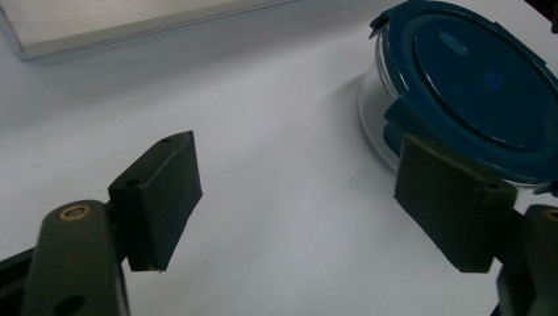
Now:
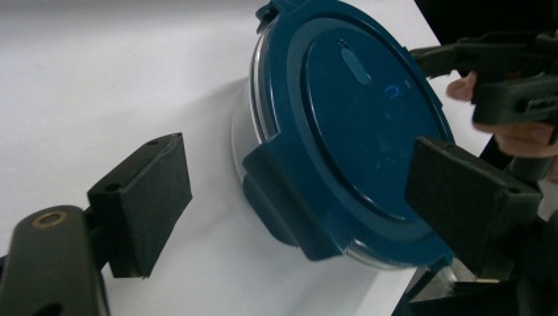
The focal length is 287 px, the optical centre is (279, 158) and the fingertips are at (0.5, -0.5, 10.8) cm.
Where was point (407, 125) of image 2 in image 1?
[511, 81]
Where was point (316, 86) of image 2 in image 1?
[426, 62]
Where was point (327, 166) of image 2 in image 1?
[446, 111]
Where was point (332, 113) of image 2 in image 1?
[443, 78]
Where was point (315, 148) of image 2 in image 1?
[435, 99]
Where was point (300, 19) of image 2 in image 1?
[404, 20]
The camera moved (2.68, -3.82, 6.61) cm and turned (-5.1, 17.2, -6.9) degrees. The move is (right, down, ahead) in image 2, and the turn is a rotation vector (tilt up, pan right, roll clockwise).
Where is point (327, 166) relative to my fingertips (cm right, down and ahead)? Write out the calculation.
In image 1: (446, 111)
Lens distortion: small
With the camera's turn undone = (446, 111) rotated by (5.1, -17.2, 6.9) degrees = (352, 105)
Parallax in y = 105 − 166 = -61 px
Pixels from centre = 105 − 158 = -53 px
Depth = (focal length × move down − pixels from centre × move ahead) ÷ parallax = (287 × (-3.82) − (-53) × 6.61) ÷ (-61) = (-1096.34 − (-350.33)) ÷ (-61) = -746.01 ÷ (-61) = 12.2 cm
Right of the camera = (x − centre x) × depth ÷ focal length = (327 − 279) × 12.2 ÷ 287 = 2.0 cm
Down from the camera = (y − centre y) × depth ÷ focal length = (166 − 158) × 12.2 ÷ 287 = 0.3 cm
Offset = (right, down, depth) − fingertips = (2.0, 0.3, 12.2) − (0.5, -0.5, 10.8) = (1.5, 0.8, 1.4) cm
Would the fingertips close on that exact spot? maybe
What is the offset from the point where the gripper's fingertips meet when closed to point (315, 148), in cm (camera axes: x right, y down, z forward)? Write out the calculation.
In image 1: (435, 99)
Lens distortion: small
With the camera's turn undone = (435, 99) rotated by (5.1, -17.2, 6.9) degrees = (345, 92)
Parallax in y = 92 − 148 = -56 px
Pixels from centre = 92 − 158 = -66 px
Depth = (focal length × move down − pixels from centre × move ahead) ÷ parallax = (287 × (-3.82) − (-66) × 6.61) ÷ (-56) = (-1096.34 − (-436.26)) ÷ (-56) = -660.08 ÷ (-56) = 11.8 cm
Right of the camera = (x − centre x) × depth ÷ focal length = (315 − 279) × 11.8 ÷ 287 = 1.5 cm
Down from the camera = (y − centre y) × depth ÷ focal length = (148 − 158) × 11.8 ÷ 287 = -0.4 cm
Offset = (right, down, depth) − fingertips = (1.5, -0.4, 11.8) − (0.5, -0.5, 10.8) = (1.0, 0.1, 1.0) cm
Would the fingertips close on that exact spot? maybe
